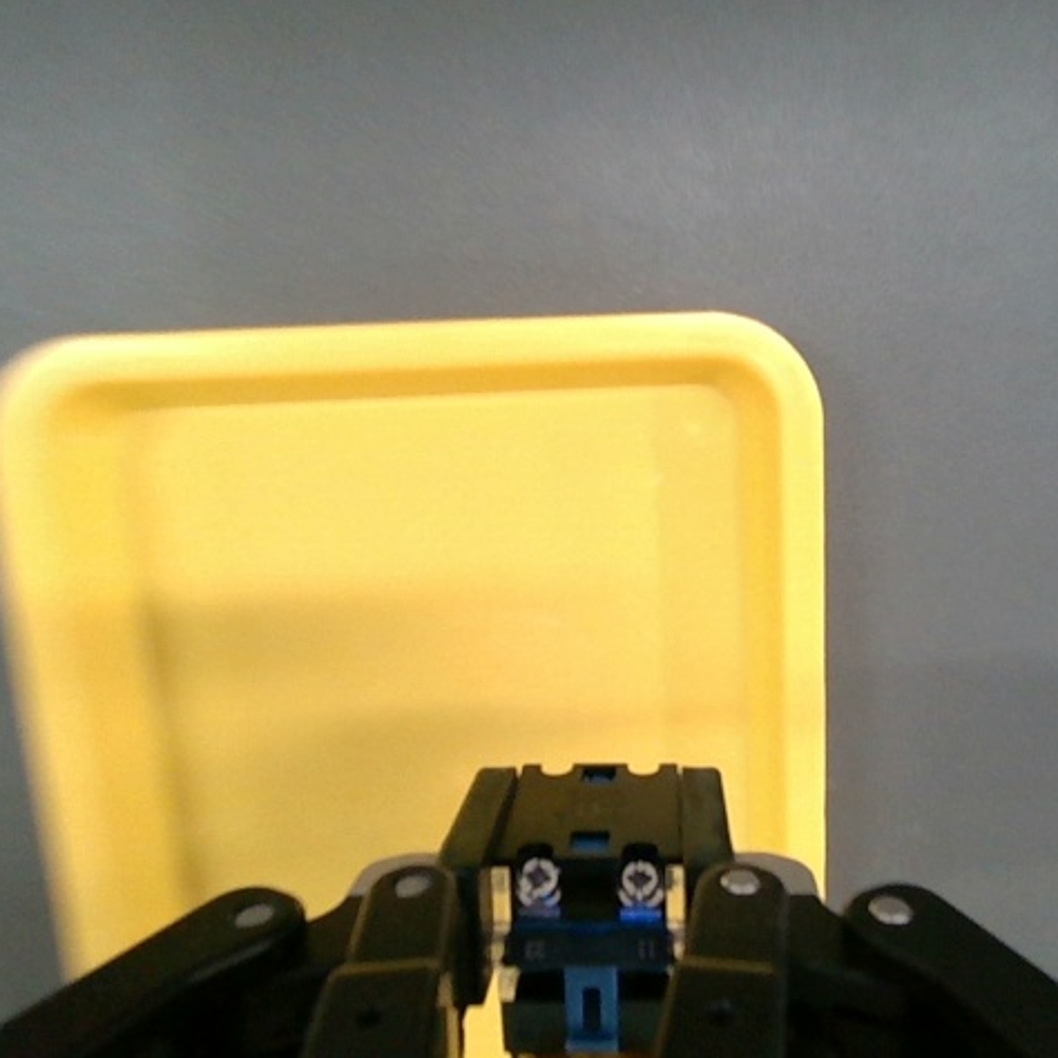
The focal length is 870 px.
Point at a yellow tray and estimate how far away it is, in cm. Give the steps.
Position in the image: (324, 572)
Edges: (13, 663), (823, 559)
Span in pixels = sqrt((823 - 13)**2 + (663 - 559)**2) = 817 px
True span ~ 27.2 cm
Distance = focal length * true span / span in pixels = 870 * 27.2 / 817 = 29.0 cm
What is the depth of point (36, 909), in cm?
33.0
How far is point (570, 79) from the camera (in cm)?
29.0
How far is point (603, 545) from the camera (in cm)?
31.8
